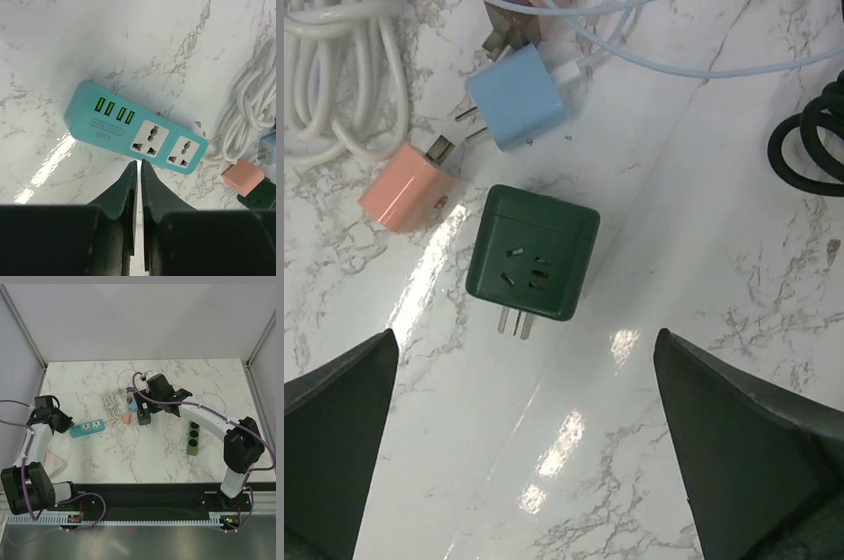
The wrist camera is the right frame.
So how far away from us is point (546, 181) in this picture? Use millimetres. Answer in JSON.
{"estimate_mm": 272}
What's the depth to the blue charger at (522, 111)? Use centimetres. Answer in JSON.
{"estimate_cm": 24.2}
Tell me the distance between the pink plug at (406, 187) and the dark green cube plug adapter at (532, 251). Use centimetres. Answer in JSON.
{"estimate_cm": 7.7}
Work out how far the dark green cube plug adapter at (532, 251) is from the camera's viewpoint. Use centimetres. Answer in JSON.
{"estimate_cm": 21.9}
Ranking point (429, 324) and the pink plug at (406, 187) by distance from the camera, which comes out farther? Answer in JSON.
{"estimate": "point (429, 324)"}
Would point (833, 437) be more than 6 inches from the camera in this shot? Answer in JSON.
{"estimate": false}
